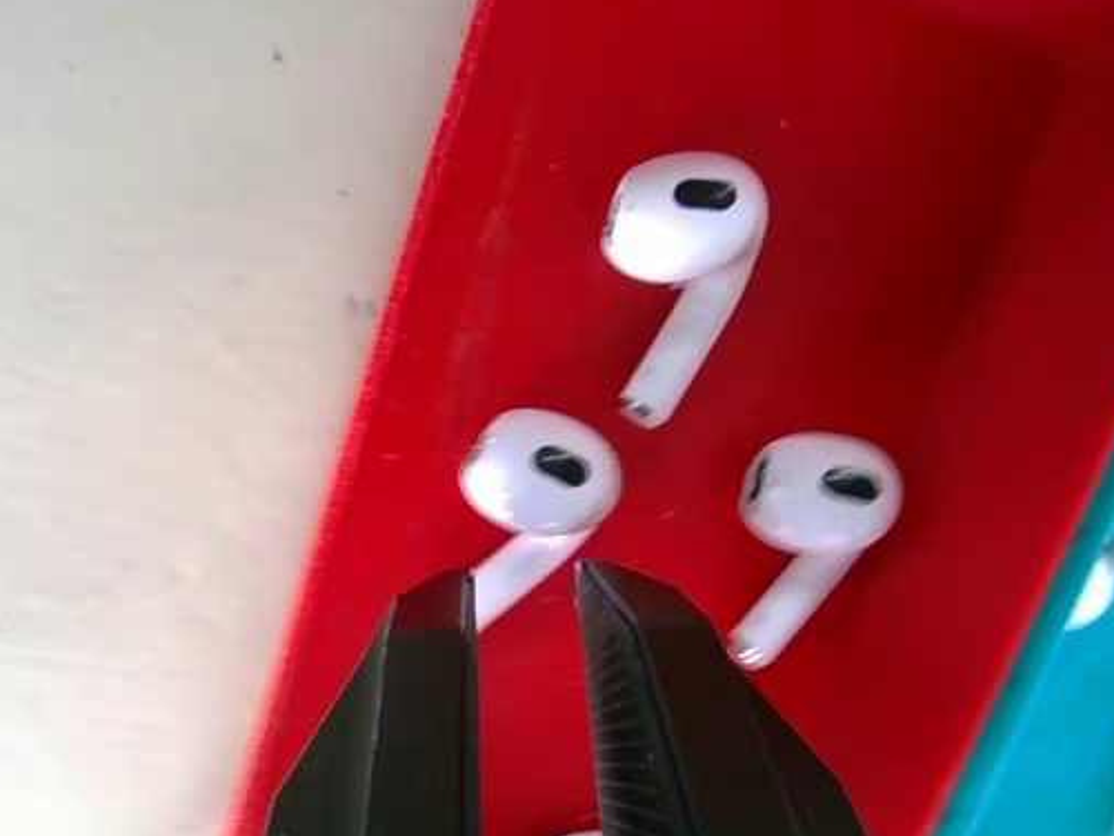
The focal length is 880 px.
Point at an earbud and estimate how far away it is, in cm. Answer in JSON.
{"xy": [823, 490], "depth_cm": 12.6}
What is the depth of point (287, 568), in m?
0.134
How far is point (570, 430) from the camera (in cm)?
12.1
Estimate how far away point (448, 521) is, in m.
0.132
